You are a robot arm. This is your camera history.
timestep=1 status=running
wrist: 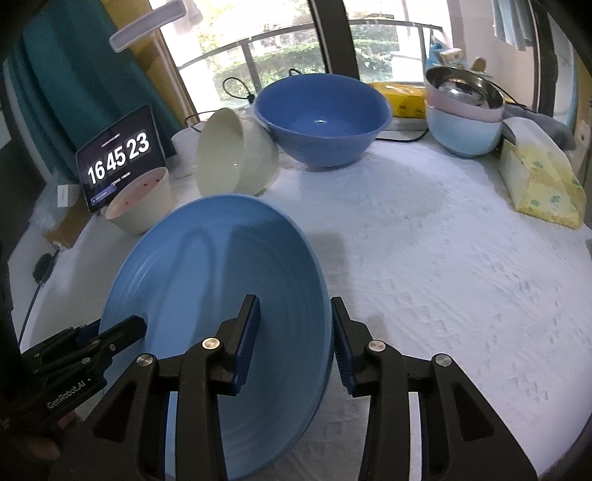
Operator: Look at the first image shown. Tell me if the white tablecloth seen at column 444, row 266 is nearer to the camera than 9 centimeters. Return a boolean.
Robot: false
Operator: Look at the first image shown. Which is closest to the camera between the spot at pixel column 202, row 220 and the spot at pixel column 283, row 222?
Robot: spot at pixel column 283, row 222
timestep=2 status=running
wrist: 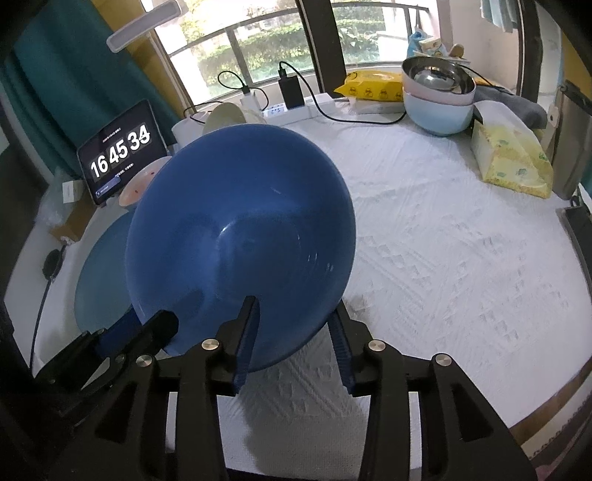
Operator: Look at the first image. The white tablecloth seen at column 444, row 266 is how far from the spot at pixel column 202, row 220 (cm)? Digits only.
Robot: 19.7
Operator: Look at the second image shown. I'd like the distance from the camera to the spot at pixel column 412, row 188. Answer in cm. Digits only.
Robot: 22.9
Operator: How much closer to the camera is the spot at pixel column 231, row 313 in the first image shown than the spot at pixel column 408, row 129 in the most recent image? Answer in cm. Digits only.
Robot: 16.6
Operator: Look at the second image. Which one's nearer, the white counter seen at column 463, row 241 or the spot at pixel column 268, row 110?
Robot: white counter seen at column 463, row 241
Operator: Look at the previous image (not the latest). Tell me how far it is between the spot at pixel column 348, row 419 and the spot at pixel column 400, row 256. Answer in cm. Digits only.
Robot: 12.6
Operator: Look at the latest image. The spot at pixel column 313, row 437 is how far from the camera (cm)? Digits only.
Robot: 11.8
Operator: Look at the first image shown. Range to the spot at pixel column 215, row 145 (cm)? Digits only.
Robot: 27.7
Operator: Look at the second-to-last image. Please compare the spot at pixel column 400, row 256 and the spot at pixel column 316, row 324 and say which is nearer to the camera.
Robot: spot at pixel column 316, row 324
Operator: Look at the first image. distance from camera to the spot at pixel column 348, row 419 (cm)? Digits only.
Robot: 10.0
